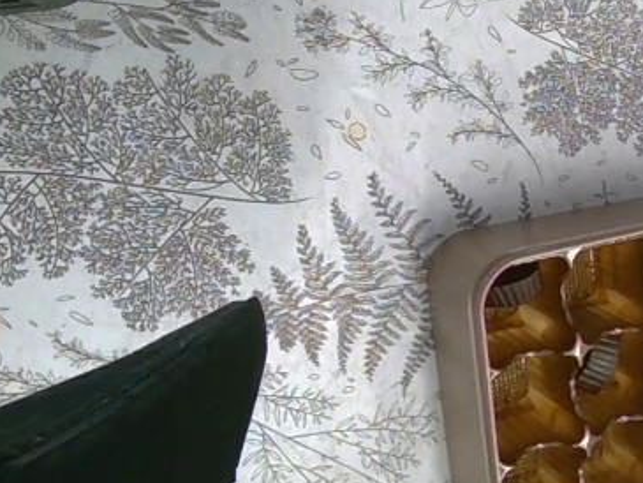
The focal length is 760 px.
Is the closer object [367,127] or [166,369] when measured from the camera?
[166,369]

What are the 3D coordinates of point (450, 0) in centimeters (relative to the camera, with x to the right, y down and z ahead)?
(5.6, -10.5, 32.4)

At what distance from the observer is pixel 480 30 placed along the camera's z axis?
1.079ft

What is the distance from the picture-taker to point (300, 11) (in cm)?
31.5

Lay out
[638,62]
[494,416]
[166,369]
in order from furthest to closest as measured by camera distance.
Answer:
[638,62] > [494,416] > [166,369]

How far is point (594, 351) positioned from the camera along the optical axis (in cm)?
33.8

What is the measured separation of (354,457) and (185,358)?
24.8 centimetres

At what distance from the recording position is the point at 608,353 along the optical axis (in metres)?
0.34

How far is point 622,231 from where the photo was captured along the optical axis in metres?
0.30

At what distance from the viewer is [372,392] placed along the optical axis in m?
0.35

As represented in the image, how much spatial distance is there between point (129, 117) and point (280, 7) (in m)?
0.07

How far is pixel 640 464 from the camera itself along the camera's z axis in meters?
0.35

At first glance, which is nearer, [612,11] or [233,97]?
[233,97]

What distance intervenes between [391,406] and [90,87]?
7.16 inches

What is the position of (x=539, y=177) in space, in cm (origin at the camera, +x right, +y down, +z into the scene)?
(10.3, -3.0, 34.5)

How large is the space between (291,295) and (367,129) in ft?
0.25

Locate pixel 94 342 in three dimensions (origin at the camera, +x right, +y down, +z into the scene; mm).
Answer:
(-85, 39, 321)

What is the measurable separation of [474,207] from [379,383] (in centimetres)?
9.1

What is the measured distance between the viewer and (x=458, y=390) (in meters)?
0.33

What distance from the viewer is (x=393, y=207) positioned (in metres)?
0.33

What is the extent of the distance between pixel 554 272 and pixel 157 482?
260 millimetres

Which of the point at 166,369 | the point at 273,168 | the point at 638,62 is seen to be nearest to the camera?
the point at 166,369

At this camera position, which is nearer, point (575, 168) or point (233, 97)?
point (233, 97)
